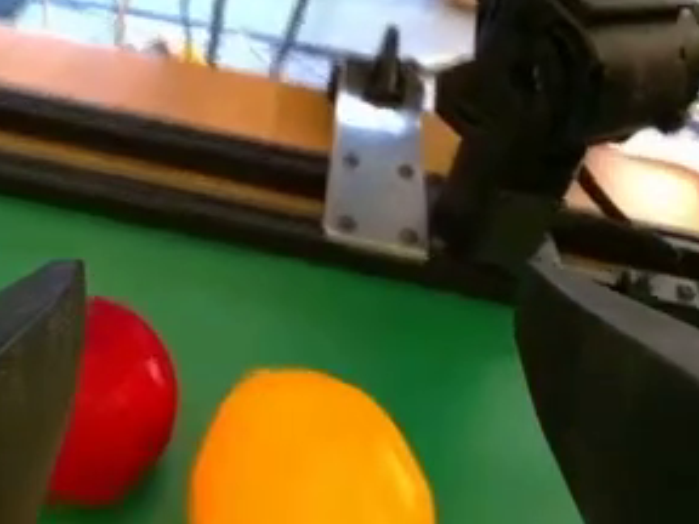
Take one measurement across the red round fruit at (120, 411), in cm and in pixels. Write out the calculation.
Actual span ≈ 6.0 cm
Endpoints: (101, 503), (140, 318)
Span in pixels = √((140 - 101)² + (503 - 318)²) = 189 px
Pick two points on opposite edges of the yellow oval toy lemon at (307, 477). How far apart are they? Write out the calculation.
Actual span ≈ 6.8 cm
Endpoints: (192, 477), (423, 477)
Span in pixels = 423 - 192 = 231 px
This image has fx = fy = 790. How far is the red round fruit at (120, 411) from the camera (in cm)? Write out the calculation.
Depth = focal length × actual span / span in pixels = 790 × 6.0 / 189 = 25.1 cm
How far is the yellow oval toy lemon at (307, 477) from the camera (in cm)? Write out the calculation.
Depth = focal length × actual span / span in pixels = 790 × 6.8 / 231 = 23.3 cm
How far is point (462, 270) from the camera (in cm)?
37.6
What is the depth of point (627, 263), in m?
0.41
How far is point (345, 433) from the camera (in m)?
0.23
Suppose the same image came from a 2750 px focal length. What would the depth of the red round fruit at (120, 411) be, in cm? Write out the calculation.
Depth = focal length × actual span / span in pixels = 2750 × 6.0 / 189 = 87.3 cm
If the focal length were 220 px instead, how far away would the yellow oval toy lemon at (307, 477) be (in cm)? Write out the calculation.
Depth = focal length × actual span / span in pixels = 220 × 6.8 / 231 = 6.5 cm
